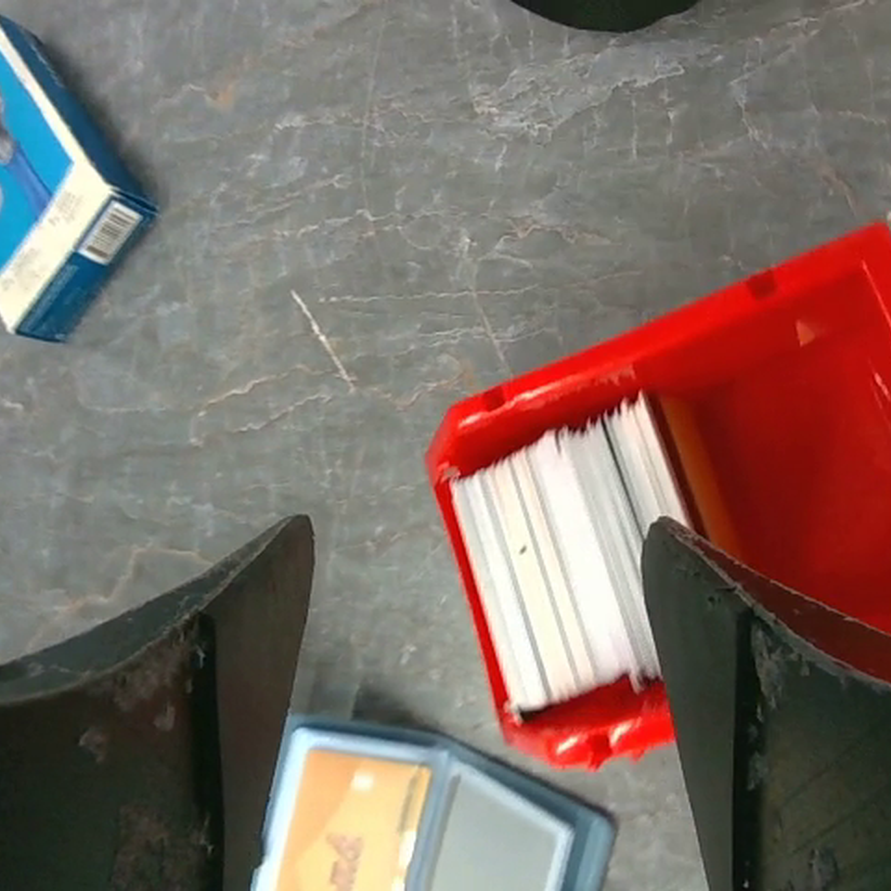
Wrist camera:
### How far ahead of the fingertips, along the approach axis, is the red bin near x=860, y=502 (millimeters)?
68 mm

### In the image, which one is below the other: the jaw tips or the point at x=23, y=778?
the point at x=23, y=778

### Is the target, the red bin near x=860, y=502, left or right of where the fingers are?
right

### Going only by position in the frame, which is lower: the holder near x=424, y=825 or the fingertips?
the holder near x=424, y=825

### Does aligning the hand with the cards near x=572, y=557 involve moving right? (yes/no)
yes

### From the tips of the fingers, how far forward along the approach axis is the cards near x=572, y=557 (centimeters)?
4.7 cm

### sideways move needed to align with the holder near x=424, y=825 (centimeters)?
2.4 cm to the left

